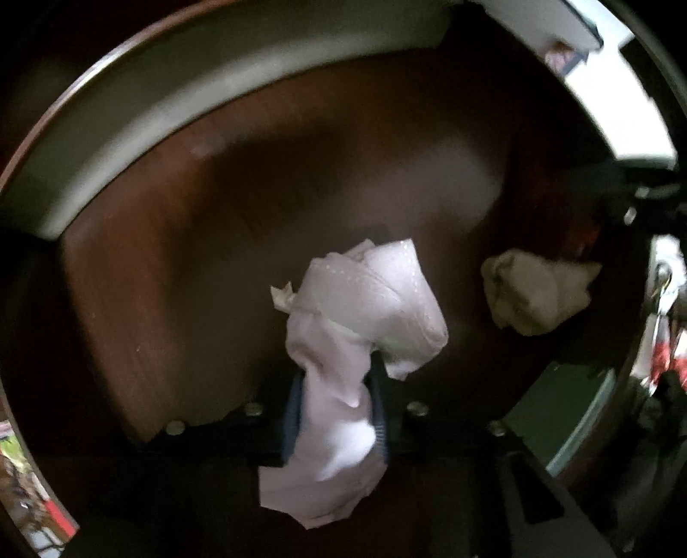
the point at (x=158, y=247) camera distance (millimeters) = 123
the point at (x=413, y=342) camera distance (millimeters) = 108
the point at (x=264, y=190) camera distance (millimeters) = 133
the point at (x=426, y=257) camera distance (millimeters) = 139
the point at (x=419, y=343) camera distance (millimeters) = 108
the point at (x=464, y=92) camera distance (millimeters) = 158
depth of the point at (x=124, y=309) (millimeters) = 117
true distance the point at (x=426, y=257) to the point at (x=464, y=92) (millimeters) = 168
